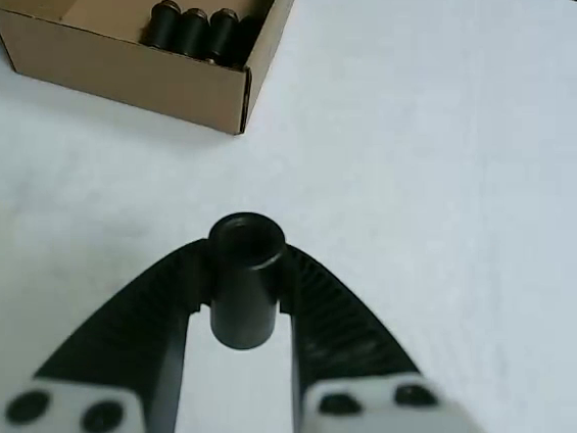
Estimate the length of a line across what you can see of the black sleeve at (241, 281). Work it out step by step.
Real size ≈ 1.7 cm
Edge pixels: (213, 281), (278, 282)
Size in the image = sqrt((278 - 213)^2 + (282 - 281)^2) = 65 px
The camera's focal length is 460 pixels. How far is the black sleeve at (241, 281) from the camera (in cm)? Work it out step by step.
Depth = focal length * real size / size in the image = 460 * 1.7 / 65 = 12.0 cm
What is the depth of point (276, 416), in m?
0.200
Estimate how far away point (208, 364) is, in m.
0.209
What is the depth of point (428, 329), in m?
0.228
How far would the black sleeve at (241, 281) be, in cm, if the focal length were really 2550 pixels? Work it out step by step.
Depth = focal length * real size / size in the image = 2550 * 1.7 / 65 = 66.7 cm
